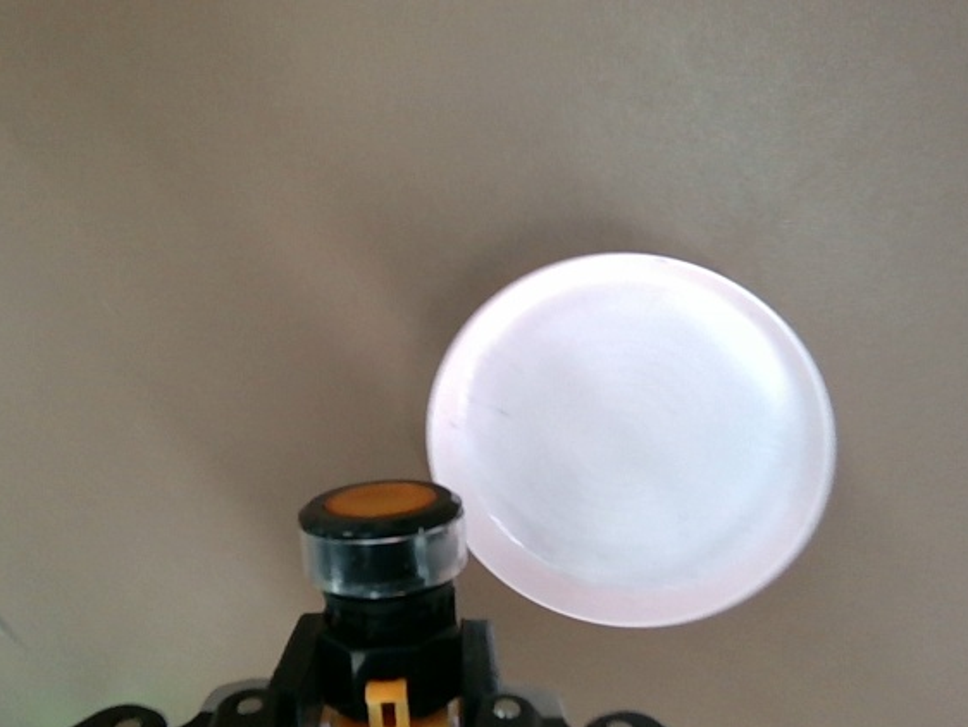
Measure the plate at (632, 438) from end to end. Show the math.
True size ≈ 18.8 cm
Endpoints: (428, 440), (834, 440)
Apparent size = 834 - 428 = 406 px
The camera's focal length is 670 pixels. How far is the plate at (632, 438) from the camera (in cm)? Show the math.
Distance = focal length * true size / apparent size = 670 * 18.8 / 406 = 31.0 cm
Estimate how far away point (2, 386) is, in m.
0.45
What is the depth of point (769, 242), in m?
0.29
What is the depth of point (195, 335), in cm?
39.3
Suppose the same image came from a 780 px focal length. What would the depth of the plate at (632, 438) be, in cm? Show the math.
Distance = focal length * true size / apparent size = 780 * 18.8 / 406 = 36.1 cm
